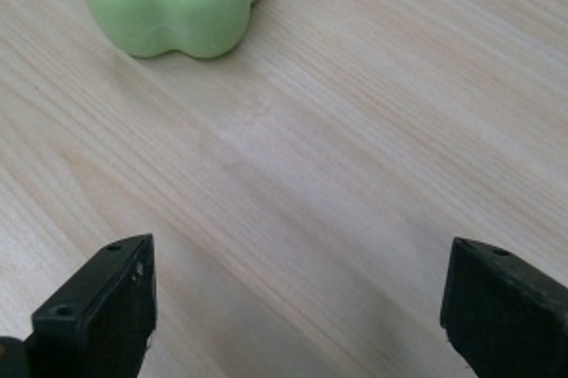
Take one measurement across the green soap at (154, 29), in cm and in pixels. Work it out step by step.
Actual span: about 4.6 cm
Endpoints: (101, 29), (244, 29)
Apparent span = 244 - 101 = 143 px
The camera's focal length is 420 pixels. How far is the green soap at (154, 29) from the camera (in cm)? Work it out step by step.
Distance = focal length * actual span / apparent span = 420 * 4.6 / 143 = 13.5 cm
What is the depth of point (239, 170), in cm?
13.9
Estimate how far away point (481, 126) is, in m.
0.14
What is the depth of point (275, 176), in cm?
13.8
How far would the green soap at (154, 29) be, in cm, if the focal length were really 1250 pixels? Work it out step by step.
Distance = focal length * actual span / apparent span = 1250 * 4.6 / 143 = 40.2 cm
